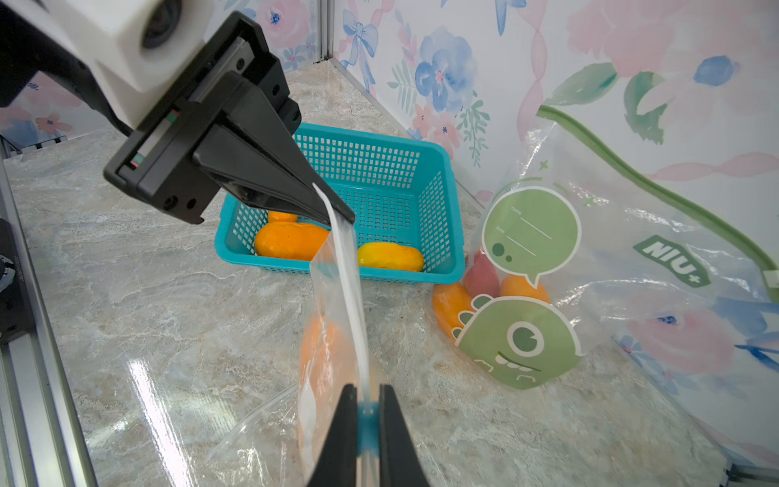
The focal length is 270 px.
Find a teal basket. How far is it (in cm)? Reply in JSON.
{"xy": [370, 138], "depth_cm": 50.1}
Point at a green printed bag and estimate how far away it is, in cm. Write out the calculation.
Pixel: (530, 235)
Endpoints: (537, 385), (669, 191)
Span in pixels = √((669 − 537)² + (385 − 191)²) = 235 px
Physical span ≈ 28.2 cm
Depth = focal length × physical span / span in pixels = 270 × 28.2 / 235 = 32.4 cm
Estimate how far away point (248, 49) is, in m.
0.143
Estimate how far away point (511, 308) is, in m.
0.379
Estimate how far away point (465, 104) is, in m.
0.549
